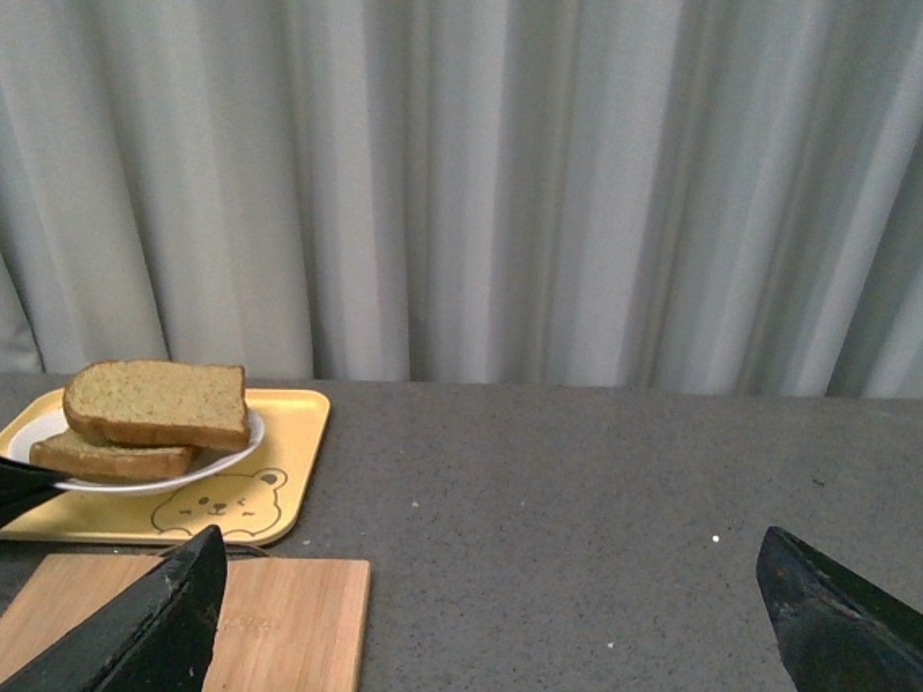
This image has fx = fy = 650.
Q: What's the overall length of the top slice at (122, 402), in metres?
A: 0.145m end to end.
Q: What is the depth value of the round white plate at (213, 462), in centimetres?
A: I'd estimate 53.8cm.
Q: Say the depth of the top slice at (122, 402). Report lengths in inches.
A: Its depth is about 20.7in.
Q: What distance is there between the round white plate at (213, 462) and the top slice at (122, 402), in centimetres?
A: Close to 8.8cm.
